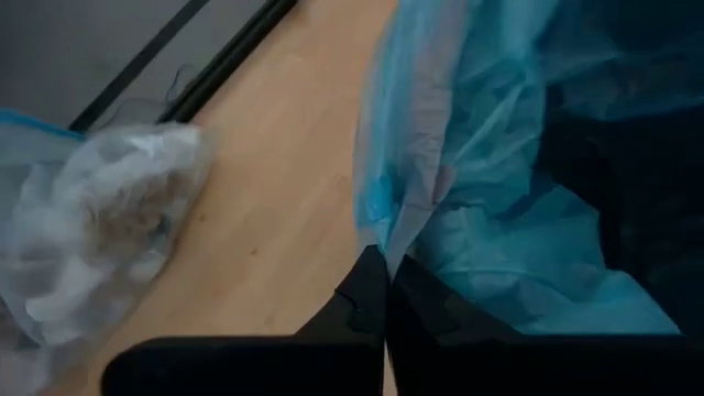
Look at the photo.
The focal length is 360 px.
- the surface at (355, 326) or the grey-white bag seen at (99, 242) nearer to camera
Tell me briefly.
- The surface at (355, 326), it seems.
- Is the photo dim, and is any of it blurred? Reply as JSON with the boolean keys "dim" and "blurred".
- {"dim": true, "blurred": true}
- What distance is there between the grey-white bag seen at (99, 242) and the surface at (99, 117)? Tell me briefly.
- Best guess: 135.4 cm.
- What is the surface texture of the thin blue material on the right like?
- Wrinkled and creased
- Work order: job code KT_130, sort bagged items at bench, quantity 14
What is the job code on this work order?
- KT_130
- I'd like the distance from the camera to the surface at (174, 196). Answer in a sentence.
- The depth is 35.0 cm.
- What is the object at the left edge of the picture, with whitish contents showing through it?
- A clear plastic bag
